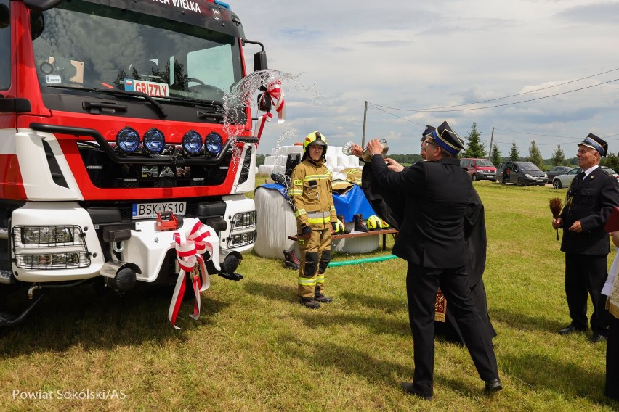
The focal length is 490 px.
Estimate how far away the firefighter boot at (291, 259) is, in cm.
762.1
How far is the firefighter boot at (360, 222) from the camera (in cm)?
849.2
